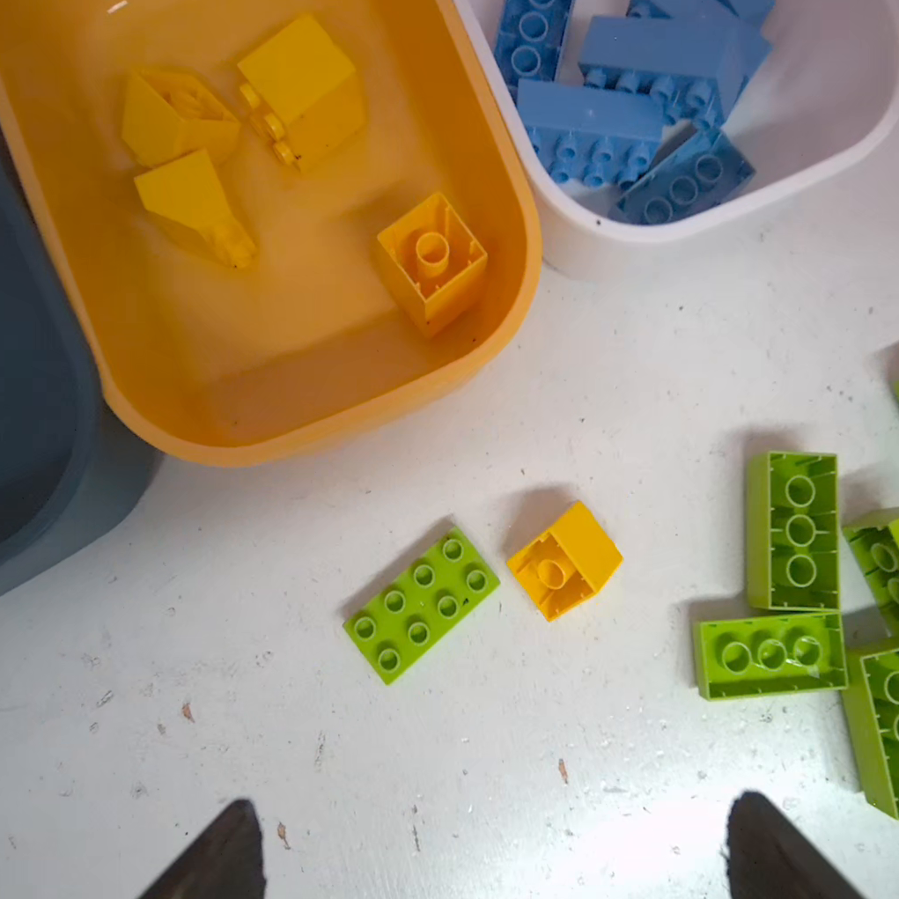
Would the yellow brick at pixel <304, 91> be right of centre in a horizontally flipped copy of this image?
yes
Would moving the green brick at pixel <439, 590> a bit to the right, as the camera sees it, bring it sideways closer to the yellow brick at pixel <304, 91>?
no
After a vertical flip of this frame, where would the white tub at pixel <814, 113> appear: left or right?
right
